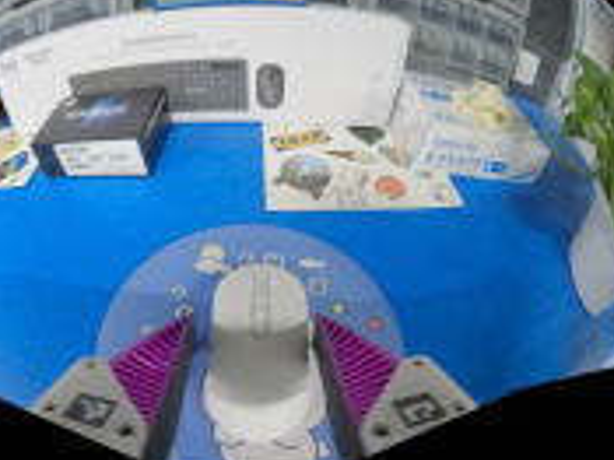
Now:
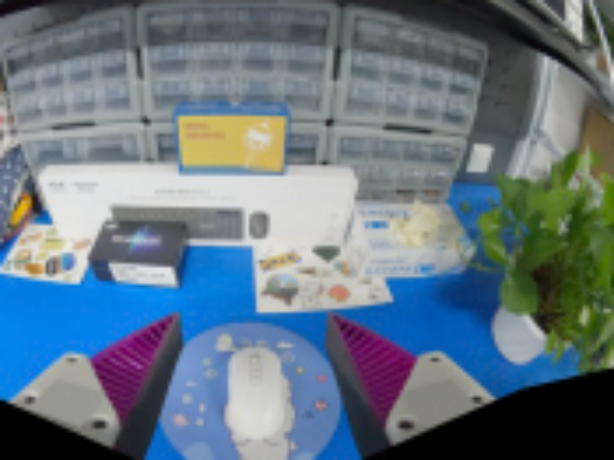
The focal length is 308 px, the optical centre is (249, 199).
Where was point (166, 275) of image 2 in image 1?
[129, 155]
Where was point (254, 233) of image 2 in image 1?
[263, 99]
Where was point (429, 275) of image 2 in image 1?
[500, 178]
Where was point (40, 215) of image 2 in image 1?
[4, 121]
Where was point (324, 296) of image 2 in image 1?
[369, 190]
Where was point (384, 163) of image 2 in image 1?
[434, 26]
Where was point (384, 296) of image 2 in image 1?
[451, 198]
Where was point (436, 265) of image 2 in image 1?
[510, 164]
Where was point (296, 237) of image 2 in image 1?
[323, 108]
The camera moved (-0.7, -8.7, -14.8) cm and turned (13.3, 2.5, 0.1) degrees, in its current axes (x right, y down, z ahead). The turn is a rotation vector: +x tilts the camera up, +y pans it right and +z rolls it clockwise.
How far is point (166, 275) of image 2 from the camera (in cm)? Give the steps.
Match in image 1: (129, 155)
Lens distortion: too large to triangulate
Depth ≈ 42.2 cm
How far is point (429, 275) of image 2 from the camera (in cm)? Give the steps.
Match in image 1: (500, 178)
Lens distortion: too large to triangulate
Depth ≈ 44.7 cm
